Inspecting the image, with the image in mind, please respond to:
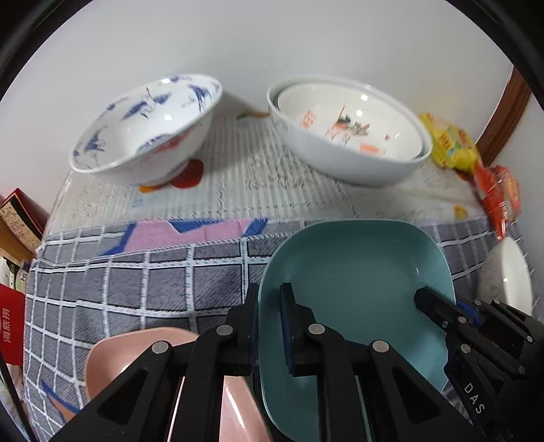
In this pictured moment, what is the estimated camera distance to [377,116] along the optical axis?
23.4 cm

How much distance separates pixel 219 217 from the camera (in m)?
0.190

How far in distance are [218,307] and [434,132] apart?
396mm

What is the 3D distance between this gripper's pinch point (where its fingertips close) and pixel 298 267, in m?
0.025

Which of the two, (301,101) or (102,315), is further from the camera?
(301,101)

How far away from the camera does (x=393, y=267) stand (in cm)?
14.4

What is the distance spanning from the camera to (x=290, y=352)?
0.071 meters

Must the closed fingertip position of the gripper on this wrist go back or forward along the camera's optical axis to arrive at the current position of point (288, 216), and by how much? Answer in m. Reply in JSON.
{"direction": "forward", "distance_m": 0.061}

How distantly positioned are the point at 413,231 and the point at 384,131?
185 mm

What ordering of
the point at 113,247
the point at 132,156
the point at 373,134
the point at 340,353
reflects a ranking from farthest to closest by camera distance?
the point at 373,134 → the point at 113,247 → the point at 132,156 → the point at 340,353

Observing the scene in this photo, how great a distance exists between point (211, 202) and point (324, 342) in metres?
0.168

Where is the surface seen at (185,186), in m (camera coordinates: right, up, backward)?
(-0.090, 0.054, -0.210)

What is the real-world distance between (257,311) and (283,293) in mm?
18

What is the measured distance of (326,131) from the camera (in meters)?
0.240

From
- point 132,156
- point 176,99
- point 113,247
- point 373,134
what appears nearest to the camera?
point 132,156

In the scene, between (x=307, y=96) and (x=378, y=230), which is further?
(x=307, y=96)

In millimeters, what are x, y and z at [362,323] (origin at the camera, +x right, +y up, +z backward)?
(68, -63, -131)

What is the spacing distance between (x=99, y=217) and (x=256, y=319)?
230 mm

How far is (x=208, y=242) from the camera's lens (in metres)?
0.163

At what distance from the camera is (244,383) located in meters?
0.098

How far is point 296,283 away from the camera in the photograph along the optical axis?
135 mm

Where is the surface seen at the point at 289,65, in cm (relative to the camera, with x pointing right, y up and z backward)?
(2.9, 24.1, -22.0)

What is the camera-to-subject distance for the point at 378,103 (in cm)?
22.6

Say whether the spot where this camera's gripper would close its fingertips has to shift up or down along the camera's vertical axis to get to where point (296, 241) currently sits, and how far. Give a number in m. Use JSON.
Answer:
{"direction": "up", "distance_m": 0.032}

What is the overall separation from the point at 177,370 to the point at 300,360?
0.154 feet

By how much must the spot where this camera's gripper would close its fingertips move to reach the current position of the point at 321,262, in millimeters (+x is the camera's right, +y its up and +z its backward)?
(36, 16, -11)

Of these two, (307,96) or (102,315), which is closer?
(102,315)
